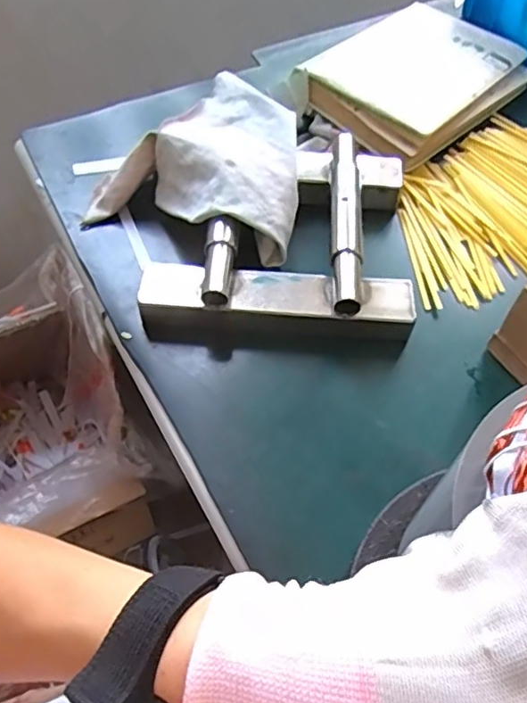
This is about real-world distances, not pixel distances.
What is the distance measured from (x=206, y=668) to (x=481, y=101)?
21.95 inches

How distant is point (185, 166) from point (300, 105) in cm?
15.8

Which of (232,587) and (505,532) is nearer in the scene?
(505,532)

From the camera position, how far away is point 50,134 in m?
0.558

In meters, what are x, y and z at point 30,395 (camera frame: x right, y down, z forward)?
(-0.422, 0.081, 1.062)

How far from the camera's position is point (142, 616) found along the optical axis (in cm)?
19.9

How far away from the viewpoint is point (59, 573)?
237mm

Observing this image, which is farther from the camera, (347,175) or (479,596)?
(347,175)

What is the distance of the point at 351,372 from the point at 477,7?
484mm

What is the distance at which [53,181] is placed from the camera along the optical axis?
525 mm

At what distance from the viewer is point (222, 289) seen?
416 millimetres

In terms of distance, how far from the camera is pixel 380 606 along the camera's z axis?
0.183 metres

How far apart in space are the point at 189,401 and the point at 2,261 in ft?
2.885

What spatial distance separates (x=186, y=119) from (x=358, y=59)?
0.618ft

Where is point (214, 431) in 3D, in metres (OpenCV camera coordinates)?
(-0.033, 0.054, 0.396)

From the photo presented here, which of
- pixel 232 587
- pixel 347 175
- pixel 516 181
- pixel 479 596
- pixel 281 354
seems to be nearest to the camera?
pixel 479 596

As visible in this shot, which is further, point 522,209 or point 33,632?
point 522,209

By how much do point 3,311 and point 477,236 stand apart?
671 mm

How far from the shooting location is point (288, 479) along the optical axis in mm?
374

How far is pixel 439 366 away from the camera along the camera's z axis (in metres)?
0.428

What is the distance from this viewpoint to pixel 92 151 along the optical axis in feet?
1.842

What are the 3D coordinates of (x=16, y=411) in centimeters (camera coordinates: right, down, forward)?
(-41.5, 10.2, 98.1)

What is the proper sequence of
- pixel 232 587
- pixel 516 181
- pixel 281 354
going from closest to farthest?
1. pixel 232 587
2. pixel 281 354
3. pixel 516 181
